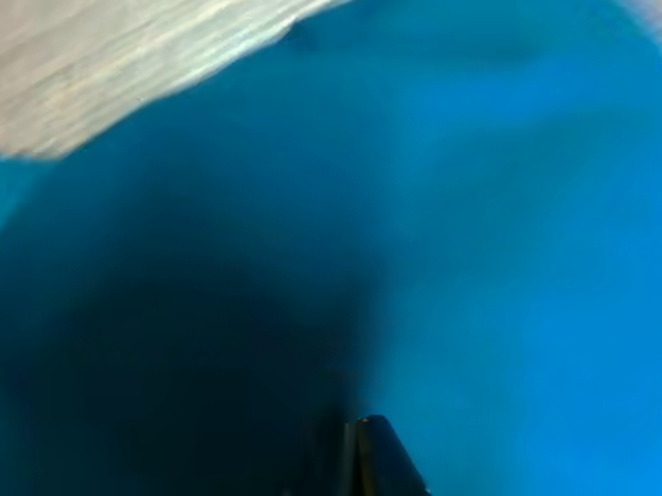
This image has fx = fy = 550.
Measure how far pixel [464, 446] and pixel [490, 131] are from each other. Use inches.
4.4 in

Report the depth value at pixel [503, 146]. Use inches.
7.7 in

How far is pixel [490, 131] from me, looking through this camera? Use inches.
7.6 in

